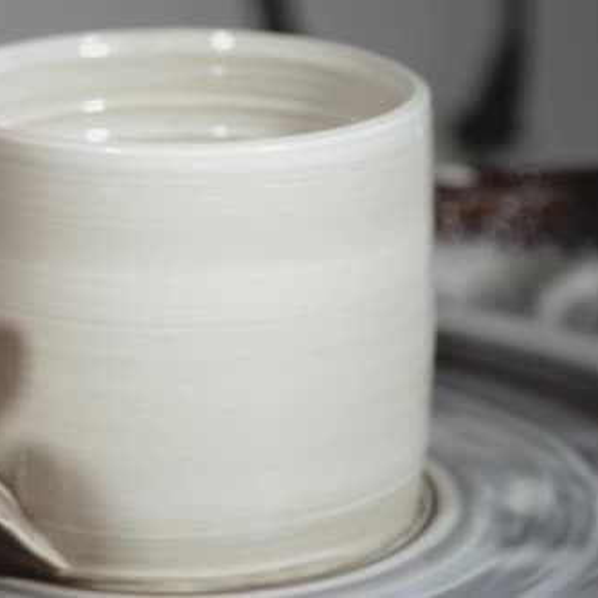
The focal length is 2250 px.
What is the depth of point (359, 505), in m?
0.407
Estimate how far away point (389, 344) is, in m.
0.404
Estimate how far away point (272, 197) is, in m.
0.385
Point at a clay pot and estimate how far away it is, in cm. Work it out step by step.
Pixel: (188, 296)
Endpoints: (74, 36), (307, 571)
Size in the image = sqrt((307 - 74)**2 + (571 - 36)**2) = 584 px
True size ~ 10.3 cm
Distance = focal length * true size / size in the image = 2250 * 10.3 / 584 = 39.7 cm
